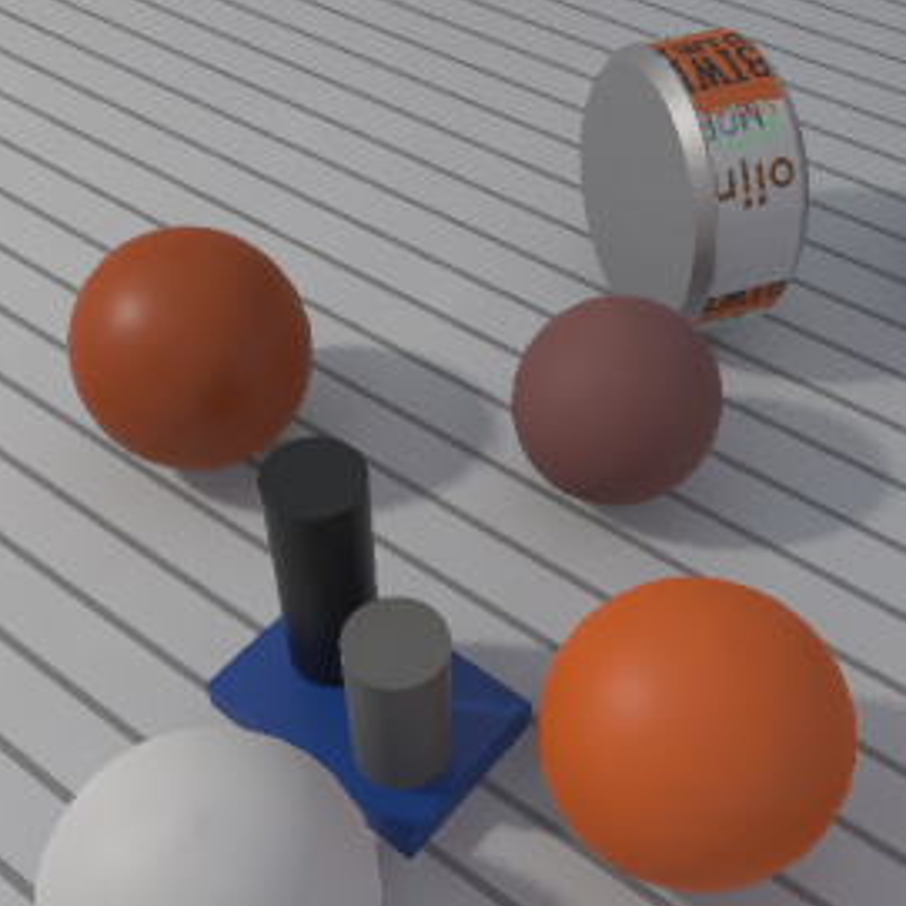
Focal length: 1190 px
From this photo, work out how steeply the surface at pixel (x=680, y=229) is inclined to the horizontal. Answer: 90 deg.
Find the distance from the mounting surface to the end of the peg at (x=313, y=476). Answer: 6.4cm.
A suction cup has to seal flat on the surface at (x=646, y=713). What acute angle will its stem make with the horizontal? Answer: 55 deg.
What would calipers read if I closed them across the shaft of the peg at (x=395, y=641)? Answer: 2.3cm.
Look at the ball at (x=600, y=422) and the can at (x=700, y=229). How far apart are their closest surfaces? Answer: 1.4cm.
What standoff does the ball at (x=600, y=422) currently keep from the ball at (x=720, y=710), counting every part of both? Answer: 4.3cm.
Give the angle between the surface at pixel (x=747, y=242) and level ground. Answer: 76 deg.
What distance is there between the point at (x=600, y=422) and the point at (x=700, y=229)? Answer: 6.8cm.
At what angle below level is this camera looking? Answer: 47 deg.
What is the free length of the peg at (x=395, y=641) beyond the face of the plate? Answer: 4.4cm.
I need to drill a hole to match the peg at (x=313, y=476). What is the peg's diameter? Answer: 2.3cm.
